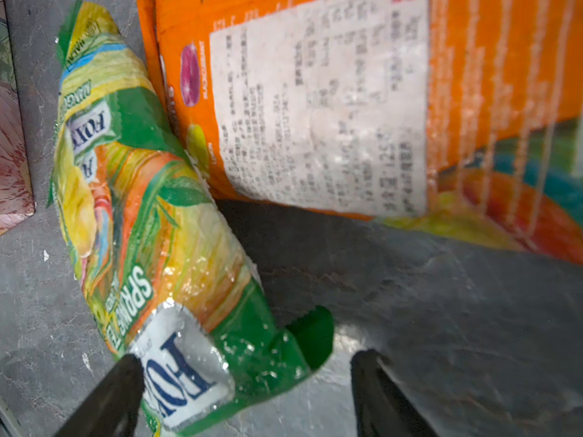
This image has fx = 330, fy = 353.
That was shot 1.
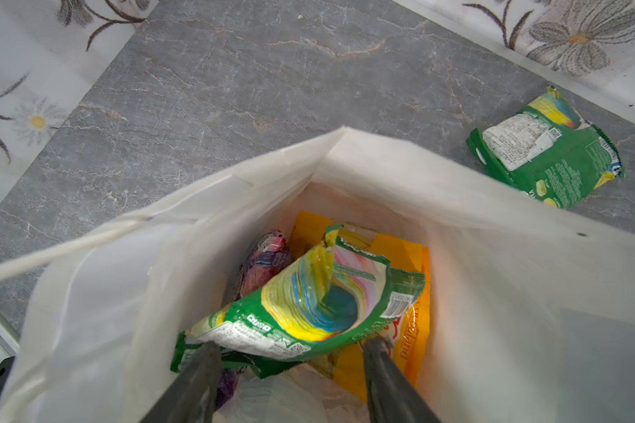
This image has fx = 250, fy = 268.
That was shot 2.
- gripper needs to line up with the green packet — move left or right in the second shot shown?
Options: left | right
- right
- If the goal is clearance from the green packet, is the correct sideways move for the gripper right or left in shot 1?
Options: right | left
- right
